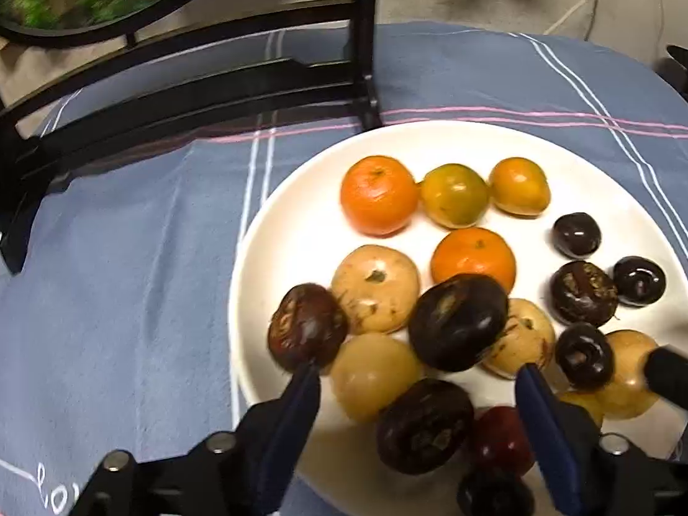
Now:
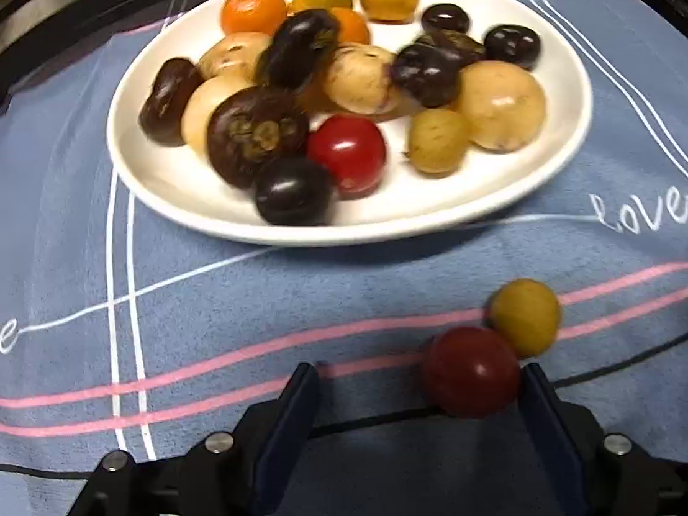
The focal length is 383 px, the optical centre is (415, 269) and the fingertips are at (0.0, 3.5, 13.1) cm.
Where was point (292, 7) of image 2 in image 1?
[425, 195]
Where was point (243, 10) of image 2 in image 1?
[370, 197]
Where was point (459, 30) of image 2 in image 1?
[592, 255]
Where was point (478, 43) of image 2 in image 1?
[611, 280]
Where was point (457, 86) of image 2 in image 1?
[610, 377]
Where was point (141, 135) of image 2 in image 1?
[272, 365]
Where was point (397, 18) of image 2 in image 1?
[527, 213]
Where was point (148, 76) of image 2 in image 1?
[263, 266]
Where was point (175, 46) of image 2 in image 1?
[288, 220]
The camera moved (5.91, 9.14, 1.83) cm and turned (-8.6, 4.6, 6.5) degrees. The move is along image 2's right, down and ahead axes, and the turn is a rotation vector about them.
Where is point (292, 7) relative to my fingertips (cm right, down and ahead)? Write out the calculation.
Match in image 1: (425, 195)
Lens distortion: too large to triangulate
Estimated depth ≈ 19.2 cm
Right of the camera ≈ -7.8 cm
Down from the camera ≈ -16.7 cm
Offset = (right, down, depth) - fingertips = (-7.8, -16.7, 19.2) - (0.0, 3.5, 13.1) = (-7.8, -20.2, 6.1) cm
If I closed now, would that point be between the fingertips? no
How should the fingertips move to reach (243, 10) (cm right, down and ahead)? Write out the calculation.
Match in image 1: (370, 197)
Lens distortion: too large to triangulate
Estimated depth ≈ 17.4 cm
Right of the camera ≈ -10.4 cm
Down from the camera ≈ -15.6 cm
Offset = (right, down, depth) - fingertips = (-10.4, -15.6, 17.4) - (0.0, 3.5, 13.1) = (-10.4, -19.1, 4.3) cm
If I closed now, would that point be between the fingertips? no
